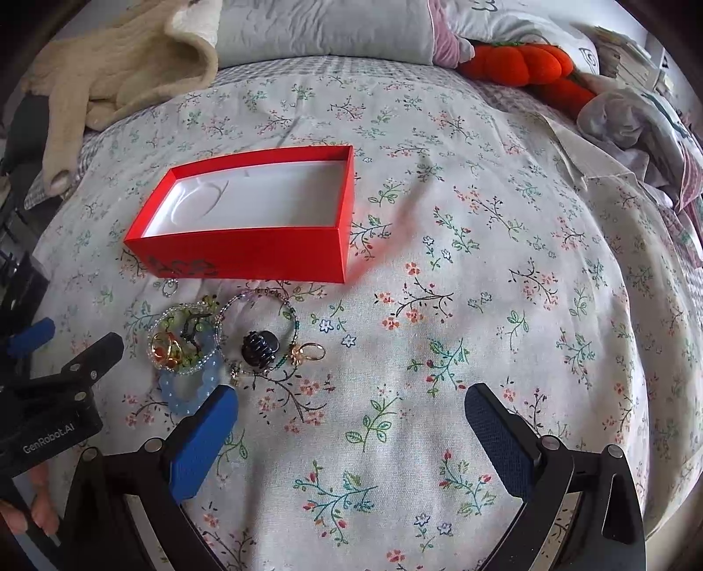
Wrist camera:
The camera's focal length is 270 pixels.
Input: Which object has the greater depth, the spot at <563, 373> or the spot at <326, 494>?
Output: the spot at <563, 373>
Input: Need depth of the spot at <210, 315> from the camera.
Output: 183 millimeters
Input: What's the camera's distance to the spot at <396, 473>?
Output: 134 millimeters
Input: Which is closer to where the photo was taken from, the spot at <226, 457> or the spot at <511, 381>?
Output: the spot at <226, 457>
Input: How distant is the spot at <252, 407> from the spot at <226, 457>?
Output: 37 millimeters
Input: Give me the depth of the spot at <252, 407>.
Output: 150 millimeters
Input: Quick check: how far is the spot at <563, 373> from the spot at <210, 315>?
Output: 277 millimeters
